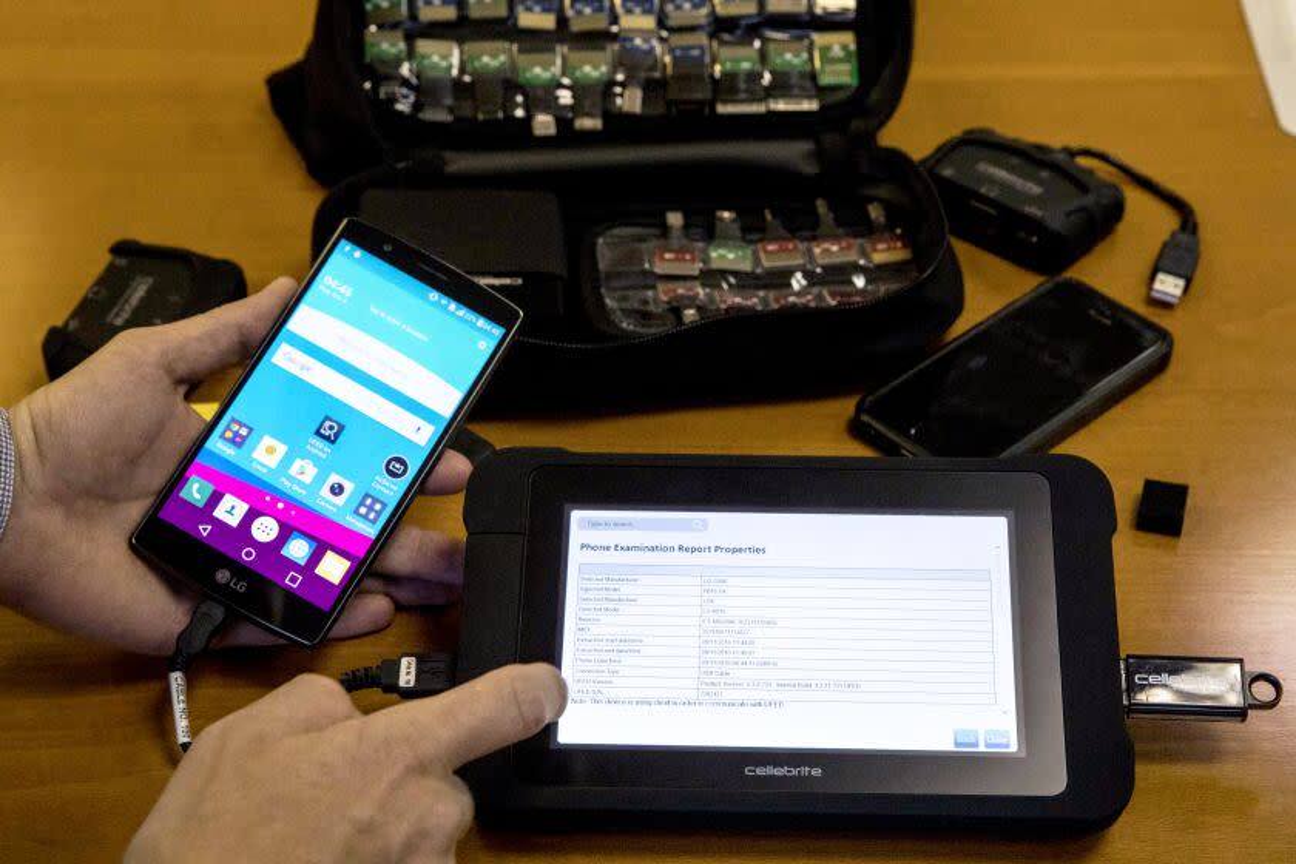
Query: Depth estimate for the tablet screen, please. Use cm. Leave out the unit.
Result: 70.2
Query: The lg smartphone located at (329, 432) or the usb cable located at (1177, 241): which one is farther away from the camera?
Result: usb cable
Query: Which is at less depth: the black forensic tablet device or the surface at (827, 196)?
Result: black forensic tablet device
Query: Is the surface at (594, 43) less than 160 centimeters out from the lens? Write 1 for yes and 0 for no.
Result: 1
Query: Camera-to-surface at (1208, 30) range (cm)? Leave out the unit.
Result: 96.1
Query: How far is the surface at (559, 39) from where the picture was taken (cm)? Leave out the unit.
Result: 90.8
